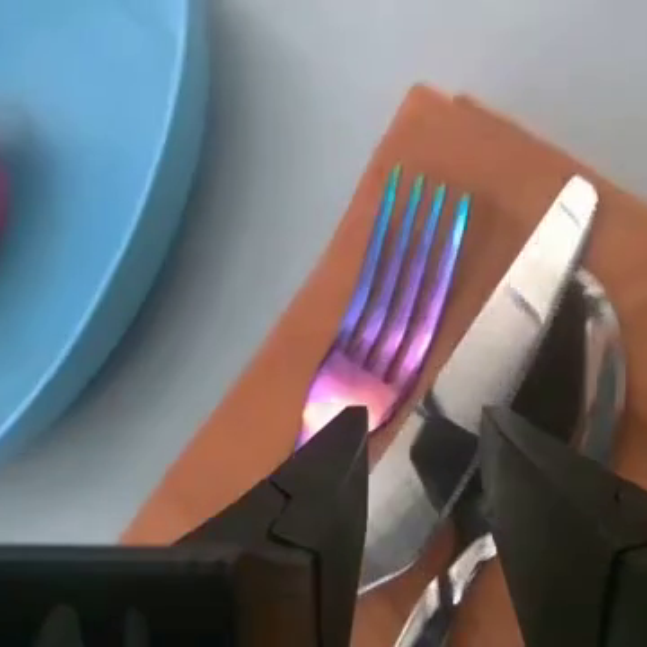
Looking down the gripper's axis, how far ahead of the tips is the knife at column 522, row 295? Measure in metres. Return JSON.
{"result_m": 0.017}
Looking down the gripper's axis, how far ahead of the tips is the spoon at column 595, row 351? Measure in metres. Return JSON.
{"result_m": 0.006}
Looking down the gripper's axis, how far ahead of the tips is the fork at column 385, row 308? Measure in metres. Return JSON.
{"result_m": 0.034}
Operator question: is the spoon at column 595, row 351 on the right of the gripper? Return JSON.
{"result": true}
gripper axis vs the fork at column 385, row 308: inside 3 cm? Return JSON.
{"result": true}
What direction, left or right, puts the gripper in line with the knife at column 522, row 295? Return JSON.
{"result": "right"}
